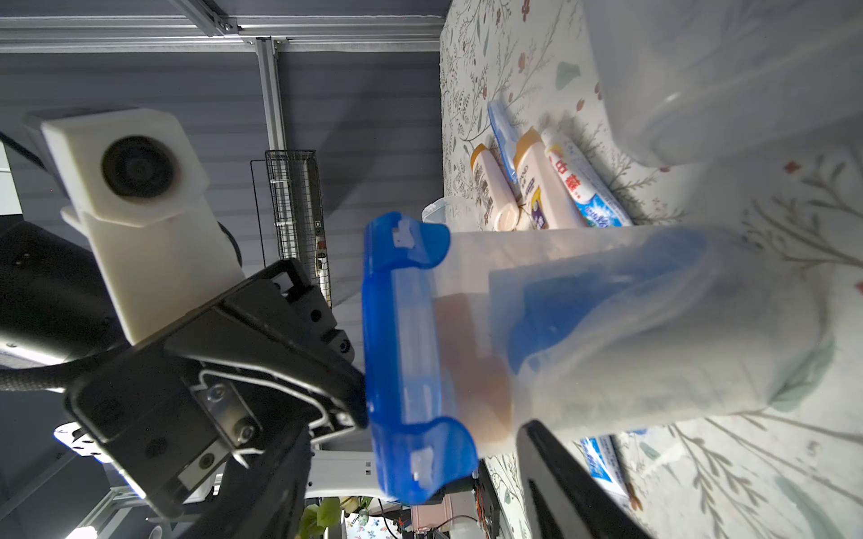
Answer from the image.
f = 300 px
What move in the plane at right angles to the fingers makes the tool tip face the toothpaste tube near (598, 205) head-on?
Right by 10.7 centimetres, then up by 3.7 centimetres.
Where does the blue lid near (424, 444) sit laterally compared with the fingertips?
Right by 0.1 centimetres.
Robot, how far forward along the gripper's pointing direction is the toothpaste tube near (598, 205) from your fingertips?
11.6 centimetres.
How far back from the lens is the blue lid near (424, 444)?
7.9 centimetres.
